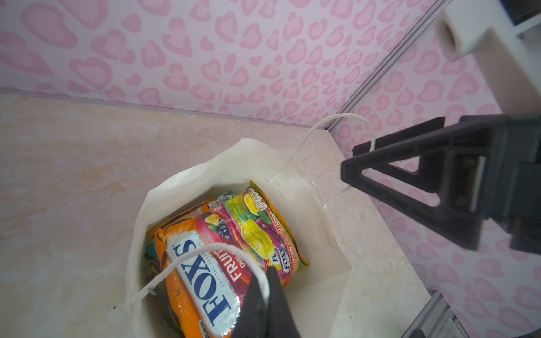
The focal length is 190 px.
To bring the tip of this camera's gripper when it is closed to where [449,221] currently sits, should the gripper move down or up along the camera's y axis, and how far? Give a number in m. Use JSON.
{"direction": "up", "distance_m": 0.022}

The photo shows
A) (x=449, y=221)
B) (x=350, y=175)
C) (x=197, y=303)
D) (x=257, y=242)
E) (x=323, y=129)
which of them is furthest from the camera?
(x=323, y=129)

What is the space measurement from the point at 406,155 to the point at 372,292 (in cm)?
56.5

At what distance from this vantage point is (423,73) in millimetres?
674

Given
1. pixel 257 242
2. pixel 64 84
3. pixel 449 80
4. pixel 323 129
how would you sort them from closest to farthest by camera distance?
pixel 257 242, pixel 64 84, pixel 449 80, pixel 323 129

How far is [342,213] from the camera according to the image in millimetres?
652

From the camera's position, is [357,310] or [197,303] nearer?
[197,303]

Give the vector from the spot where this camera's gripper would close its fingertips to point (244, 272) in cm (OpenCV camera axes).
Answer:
(-1.9, 4.8, 10.0)

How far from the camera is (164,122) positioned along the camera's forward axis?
51.6cm

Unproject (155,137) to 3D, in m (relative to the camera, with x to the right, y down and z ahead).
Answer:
(-0.272, -0.075, 0.477)

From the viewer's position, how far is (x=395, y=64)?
29.15 inches

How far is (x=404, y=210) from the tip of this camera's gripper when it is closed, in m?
0.101

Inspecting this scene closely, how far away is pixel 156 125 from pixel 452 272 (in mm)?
1026

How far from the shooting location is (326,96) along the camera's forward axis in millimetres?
796

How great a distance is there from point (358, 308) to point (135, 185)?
0.596 m

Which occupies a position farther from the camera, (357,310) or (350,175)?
(357,310)

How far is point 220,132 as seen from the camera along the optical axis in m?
0.592

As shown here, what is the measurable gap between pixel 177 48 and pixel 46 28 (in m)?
0.225

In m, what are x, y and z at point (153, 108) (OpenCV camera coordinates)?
(-0.308, -0.157, 0.528)

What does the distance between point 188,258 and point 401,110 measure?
874mm

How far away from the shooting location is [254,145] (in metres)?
0.231

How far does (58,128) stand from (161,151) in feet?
0.628

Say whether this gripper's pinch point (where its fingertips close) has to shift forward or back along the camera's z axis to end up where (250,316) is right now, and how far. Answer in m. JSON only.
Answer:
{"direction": "back", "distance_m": 0.031}

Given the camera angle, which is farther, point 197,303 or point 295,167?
point 295,167

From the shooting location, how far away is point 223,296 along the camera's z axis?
6.98 inches

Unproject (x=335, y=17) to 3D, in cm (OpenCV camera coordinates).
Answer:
(20.8, -40.7, 54.5)

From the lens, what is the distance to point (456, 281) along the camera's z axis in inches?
24.83
